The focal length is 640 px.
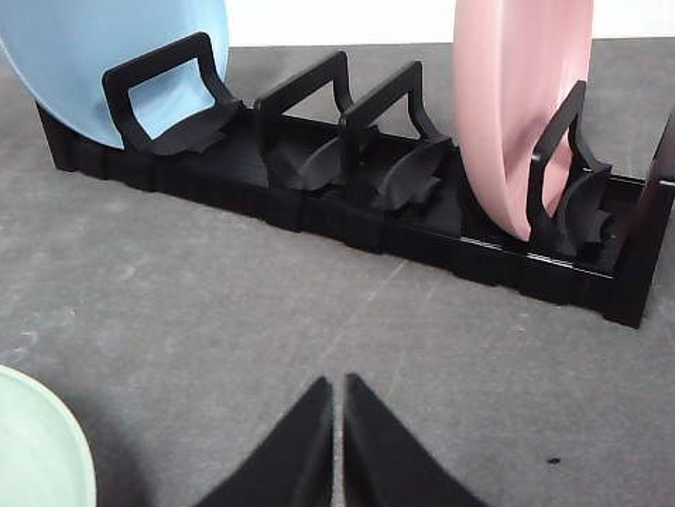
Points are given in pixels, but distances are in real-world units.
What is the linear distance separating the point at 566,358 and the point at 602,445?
0.161 ft

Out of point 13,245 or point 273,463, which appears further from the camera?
point 13,245

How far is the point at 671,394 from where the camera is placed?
10.80 inches

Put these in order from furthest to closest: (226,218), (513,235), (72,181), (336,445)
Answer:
(72,181) → (226,218) → (513,235) → (336,445)

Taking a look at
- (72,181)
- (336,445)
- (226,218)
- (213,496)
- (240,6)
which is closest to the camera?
(213,496)

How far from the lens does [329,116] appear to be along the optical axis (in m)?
0.538

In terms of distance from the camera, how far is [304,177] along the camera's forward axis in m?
0.396

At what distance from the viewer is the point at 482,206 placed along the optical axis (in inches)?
12.07

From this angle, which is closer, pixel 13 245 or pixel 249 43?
pixel 13 245

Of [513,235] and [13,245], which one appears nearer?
[513,235]

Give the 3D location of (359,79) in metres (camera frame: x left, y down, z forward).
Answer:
(-0.021, -0.165, 0.603)

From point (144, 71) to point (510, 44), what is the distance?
0.799 feet

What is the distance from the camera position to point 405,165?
0.404 meters

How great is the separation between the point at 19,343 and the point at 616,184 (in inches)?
13.64

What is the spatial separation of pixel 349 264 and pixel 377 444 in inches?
10.45

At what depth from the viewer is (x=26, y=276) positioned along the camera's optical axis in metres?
0.361

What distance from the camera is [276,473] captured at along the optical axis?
0.087m

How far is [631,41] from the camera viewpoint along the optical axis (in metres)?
0.666

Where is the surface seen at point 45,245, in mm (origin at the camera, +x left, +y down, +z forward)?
(176, -5, 388)

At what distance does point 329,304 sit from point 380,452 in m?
0.239

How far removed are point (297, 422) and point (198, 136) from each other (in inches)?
15.58

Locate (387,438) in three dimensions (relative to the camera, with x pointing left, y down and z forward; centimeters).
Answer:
(-0.8, 2.8, 9.8)

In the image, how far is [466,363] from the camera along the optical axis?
11.55 inches
